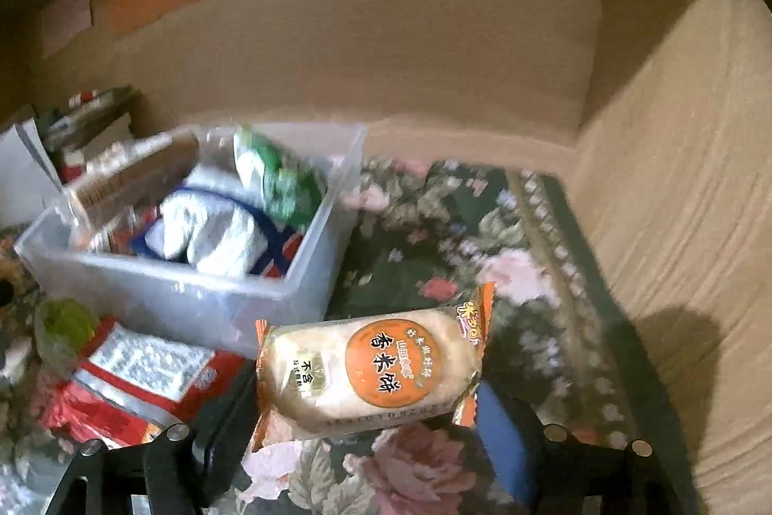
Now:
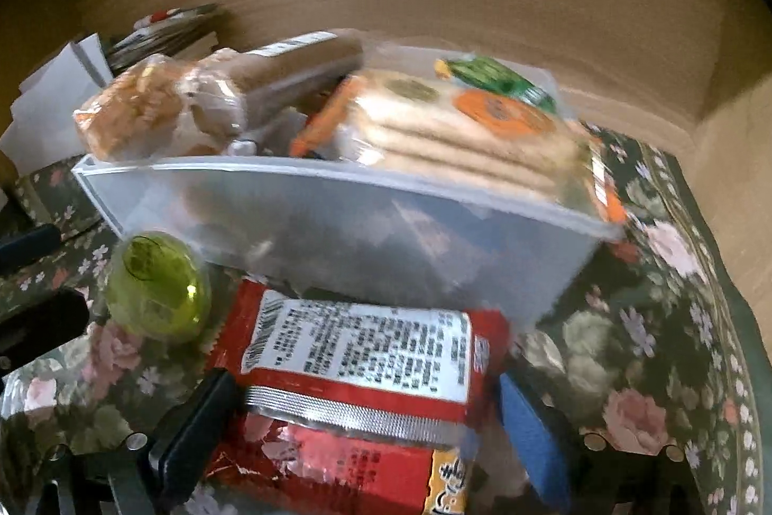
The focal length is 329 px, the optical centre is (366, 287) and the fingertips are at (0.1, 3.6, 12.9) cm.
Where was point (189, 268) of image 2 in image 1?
[89, 323]
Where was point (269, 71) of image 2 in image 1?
[107, 187]
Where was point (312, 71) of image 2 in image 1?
[143, 179]
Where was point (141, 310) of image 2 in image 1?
[54, 352]
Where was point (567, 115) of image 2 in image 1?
[350, 185]
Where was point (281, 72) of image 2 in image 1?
[116, 186]
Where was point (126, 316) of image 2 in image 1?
[47, 356]
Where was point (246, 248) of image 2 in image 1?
[113, 310]
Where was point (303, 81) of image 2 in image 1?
[135, 188]
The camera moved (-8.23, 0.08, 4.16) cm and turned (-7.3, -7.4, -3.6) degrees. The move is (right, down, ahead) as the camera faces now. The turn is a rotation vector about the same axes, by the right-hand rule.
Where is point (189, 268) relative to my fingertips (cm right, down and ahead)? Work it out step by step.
Same point in image 1: (89, 323)
Lens distortion: too large to triangulate
Depth by eye ≈ 13.9 cm
Right of the camera ≈ -8.4 cm
Down from the camera ≈ -0.9 cm
From the fingertips = (right, down, depth) − fingertips = (-8.4, -0.9, 13.9) − (0.1, 3.6, 12.9) = (-8.5, -4.5, 1.0) cm
Between the fingers? no
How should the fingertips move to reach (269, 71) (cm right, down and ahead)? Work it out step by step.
Same point in image 1: (107, 187)
Lens distortion: too large to triangulate
Depth by eye ≈ 11.4 cm
Right of the camera ≈ -4.2 cm
Down from the camera ≈ -9.2 cm
From the fingertips = (right, down, depth) − fingertips = (-4.2, -9.2, 11.4) − (0.1, 3.6, 12.9) = (-4.3, -12.8, -1.5) cm
Between the fingers? no
